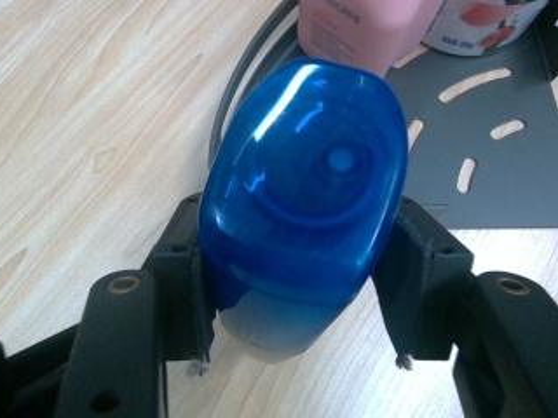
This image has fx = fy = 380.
Question: Estimate how far from the lens the spot at (440, 182) is.
Answer: 24.1 centimetres

Question: Estimate how far from the lens the spot at (408, 385) is.
Answer: 20.4 centimetres

Question: Estimate how far from the lens the spot at (279, 277) is.
Answer: 7.9 centimetres

Question: Estimate how far from the lens the spot at (32, 357) is.
Answer: 6.3 centimetres

Question: Estimate how far from the lens the spot at (276, 51) is.
Answer: 26.4 centimetres

Question: Estimate how far from the lens the spot at (47, 227) is.
Answer: 22.9 centimetres

Question: Less than 4 centimetres from the camera: is that where the spot at (86, 326) is? (yes/no)
Answer: No

Question: Judging from the image, how far is the spot at (32, 357) from the spot at (408, 385)?
Answer: 19.2 centimetres

